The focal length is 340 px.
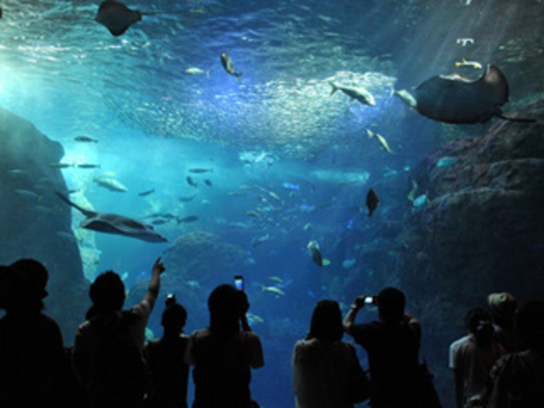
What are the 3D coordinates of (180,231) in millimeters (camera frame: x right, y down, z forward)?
(-10795, 3243, 39688)

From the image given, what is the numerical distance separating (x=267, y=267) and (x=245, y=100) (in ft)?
53.1

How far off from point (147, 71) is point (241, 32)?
239 inches

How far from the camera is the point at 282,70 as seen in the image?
14594mm

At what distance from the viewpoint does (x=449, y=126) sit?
1697cm

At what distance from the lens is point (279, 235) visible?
31.0 m

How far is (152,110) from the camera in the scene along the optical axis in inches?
820

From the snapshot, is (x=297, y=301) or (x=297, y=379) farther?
(x=297, y=301)

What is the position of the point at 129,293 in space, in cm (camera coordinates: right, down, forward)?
(-749, 473, 1770)

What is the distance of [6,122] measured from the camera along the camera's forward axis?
1255cm

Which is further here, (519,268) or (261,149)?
(261,149)

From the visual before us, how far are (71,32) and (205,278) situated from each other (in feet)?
49.0

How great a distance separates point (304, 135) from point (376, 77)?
8.75m

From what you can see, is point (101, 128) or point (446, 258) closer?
point (446, 258)

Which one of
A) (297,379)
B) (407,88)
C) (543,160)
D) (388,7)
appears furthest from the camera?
(407,88)

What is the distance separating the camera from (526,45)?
12062 mm

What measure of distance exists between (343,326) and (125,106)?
71.3 feet

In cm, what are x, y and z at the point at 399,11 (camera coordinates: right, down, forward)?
(397, -599, 1048)

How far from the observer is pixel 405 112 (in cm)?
1853

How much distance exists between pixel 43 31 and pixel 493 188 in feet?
52.4

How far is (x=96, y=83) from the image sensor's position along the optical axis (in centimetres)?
1784

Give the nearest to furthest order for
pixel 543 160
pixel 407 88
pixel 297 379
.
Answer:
pixel 297 379 → pixel 543 160 → pixel 407 88

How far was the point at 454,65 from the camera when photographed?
13.6 m
